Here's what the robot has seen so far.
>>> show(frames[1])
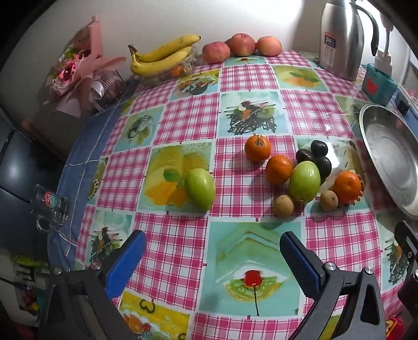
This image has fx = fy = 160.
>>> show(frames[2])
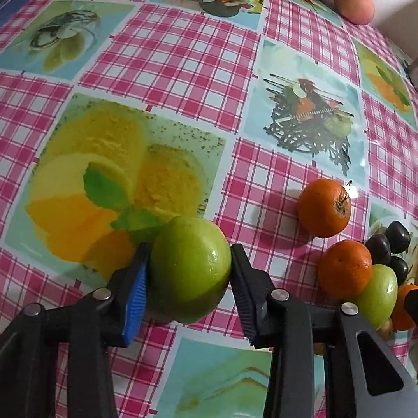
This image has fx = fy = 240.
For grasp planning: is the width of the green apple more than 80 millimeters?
Nope
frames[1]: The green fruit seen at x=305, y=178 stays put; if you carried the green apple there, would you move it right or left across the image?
Right
